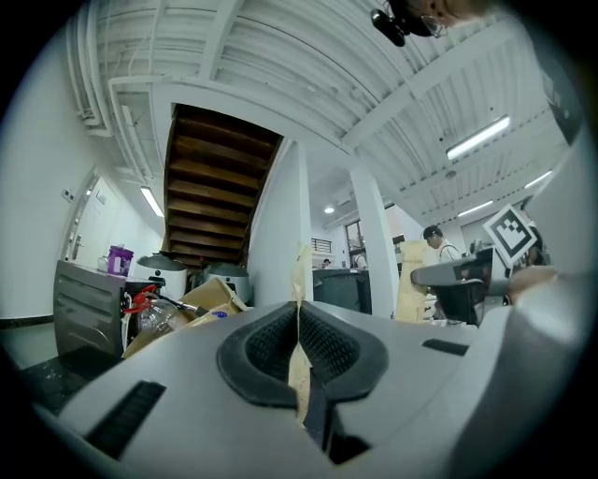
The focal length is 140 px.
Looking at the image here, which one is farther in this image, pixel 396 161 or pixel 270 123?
pixel 396 161

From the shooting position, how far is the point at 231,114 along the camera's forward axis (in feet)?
3.30

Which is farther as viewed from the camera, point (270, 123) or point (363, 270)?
point (363, 270)

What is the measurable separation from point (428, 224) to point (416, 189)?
2.82 m

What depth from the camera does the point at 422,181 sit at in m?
2.19

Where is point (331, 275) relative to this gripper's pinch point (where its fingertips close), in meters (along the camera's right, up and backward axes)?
(0.267, -0.274, -1.011)

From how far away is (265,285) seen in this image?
4.996 ft

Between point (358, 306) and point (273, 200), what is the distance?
5.058 feet

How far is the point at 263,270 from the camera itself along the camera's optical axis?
164.4cm

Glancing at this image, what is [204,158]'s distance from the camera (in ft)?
4.40

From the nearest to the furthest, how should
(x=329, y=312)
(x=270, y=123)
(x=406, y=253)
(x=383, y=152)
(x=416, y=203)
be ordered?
(x=329, y=312)
(x=406, y=253)
(x=270, y=123)
(x=383, y=152)
(x=416, y=203)

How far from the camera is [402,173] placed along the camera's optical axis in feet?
6.96

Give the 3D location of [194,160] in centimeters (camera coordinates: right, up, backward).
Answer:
(-122.0, 89.4, -133.1)

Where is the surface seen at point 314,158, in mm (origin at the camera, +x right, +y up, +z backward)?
(554, 2604, -4376)

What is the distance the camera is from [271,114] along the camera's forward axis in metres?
1.07

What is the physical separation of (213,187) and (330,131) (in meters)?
1.65

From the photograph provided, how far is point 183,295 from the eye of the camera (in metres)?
1.10

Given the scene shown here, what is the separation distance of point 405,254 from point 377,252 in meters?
1.28

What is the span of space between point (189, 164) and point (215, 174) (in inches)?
13.76

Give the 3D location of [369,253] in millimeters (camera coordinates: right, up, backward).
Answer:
(765, -183, -1404)

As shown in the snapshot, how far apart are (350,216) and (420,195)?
4.35m

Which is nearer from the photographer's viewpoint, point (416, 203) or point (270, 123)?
point (270, 123)

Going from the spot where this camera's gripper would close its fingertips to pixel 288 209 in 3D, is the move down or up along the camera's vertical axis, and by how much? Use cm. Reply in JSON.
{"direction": "up", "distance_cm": 30.5}

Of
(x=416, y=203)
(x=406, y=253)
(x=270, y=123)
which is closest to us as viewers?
(x=406, y=253)

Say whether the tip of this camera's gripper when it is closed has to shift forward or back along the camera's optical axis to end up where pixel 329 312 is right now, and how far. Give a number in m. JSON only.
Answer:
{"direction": "back", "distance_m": 0.020}

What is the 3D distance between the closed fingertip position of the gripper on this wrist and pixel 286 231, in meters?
1.16

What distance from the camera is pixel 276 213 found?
5.135 ft
